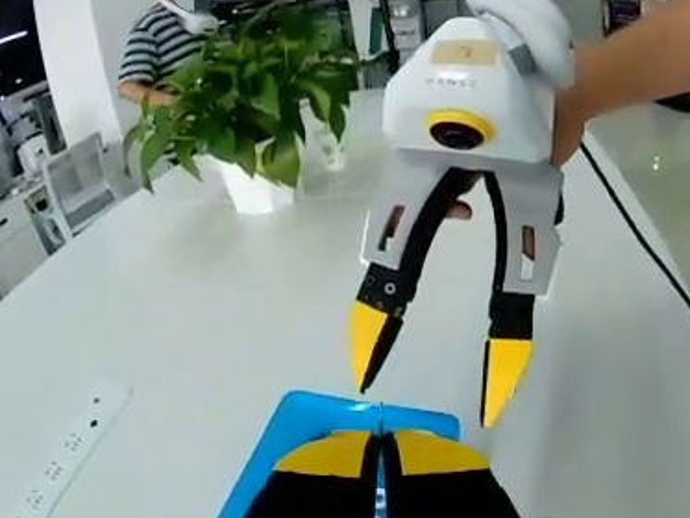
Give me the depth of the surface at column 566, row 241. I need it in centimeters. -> I'd say 42.8 cm.
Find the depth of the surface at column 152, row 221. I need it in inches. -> Roughly 30.3 in.
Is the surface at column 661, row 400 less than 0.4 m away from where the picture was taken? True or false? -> True.
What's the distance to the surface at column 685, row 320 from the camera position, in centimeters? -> Somewhere near 27.3 cm.
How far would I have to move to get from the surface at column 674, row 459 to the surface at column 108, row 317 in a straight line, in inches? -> About 26.0 in, straight-line.
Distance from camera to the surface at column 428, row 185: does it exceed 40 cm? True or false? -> False.
